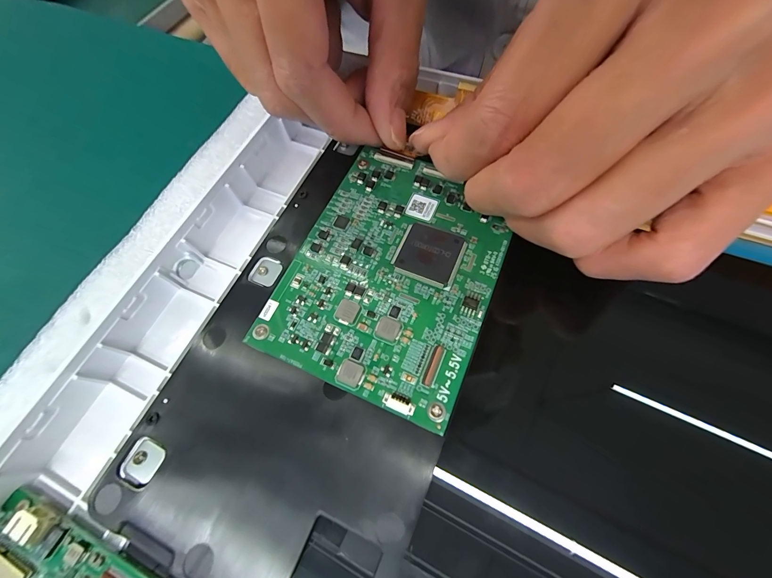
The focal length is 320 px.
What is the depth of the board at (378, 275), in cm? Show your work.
Edges: (431, 163), (326, 383)
Real size ≈ 8.7 cm
Size in pixels = √((431 − 326)² + (383 − 163)²) = 244 px
Distance = focal length × real size ÷ size in pixels = 320 × 8.7 ÷ 244 = 11.4 cm
